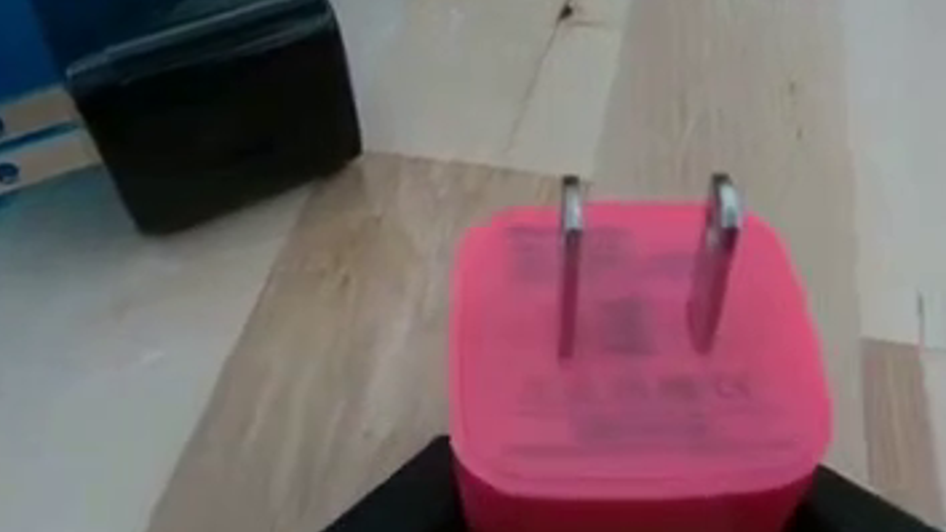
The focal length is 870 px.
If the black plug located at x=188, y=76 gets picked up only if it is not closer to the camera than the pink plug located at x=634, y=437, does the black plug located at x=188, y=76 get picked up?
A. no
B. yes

B

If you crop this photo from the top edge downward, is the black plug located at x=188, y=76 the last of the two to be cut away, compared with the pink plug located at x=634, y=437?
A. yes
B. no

B

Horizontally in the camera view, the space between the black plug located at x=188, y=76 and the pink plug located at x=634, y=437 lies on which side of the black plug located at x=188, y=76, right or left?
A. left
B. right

B

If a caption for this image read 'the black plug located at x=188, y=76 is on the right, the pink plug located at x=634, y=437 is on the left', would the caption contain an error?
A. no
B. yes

B

